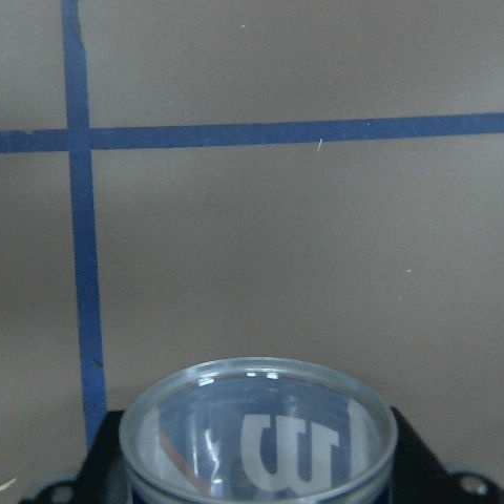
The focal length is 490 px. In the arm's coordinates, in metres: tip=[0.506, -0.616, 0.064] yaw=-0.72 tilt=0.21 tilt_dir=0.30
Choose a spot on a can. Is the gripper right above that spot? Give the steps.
Can: at (243, 429)
Spot straight below the gripper: (227, 392)
Gap right in the image ≈ 0.009 m
Gap up in the image ≈ -0.020 m
Image right, in the arm's axes = (cos(yaw), sin(yaw)) = (cos(-0.72), sin(-0.72)) = (0.752, -0.659)
Image up, in the arm's axes = (-sin(yaw), cos(yaw)) = (0.659, 0.752)
Move = gap right * image right + gap up * image up = 0.009 * (0.752, -0.659) + (-0.020) * (0.659, 0.752) = (-0.006, -0.021) m
Goal = tip + move = (0.506, -0.616) + (-0.006, -0.021) = (0.500, -0.637) m
Length of the move = sqrt((-0.006)^2 + (-0.021)^2) = 0.022 m
Lined up (within 0.02 m)? 0.022 >= 0.02, so no
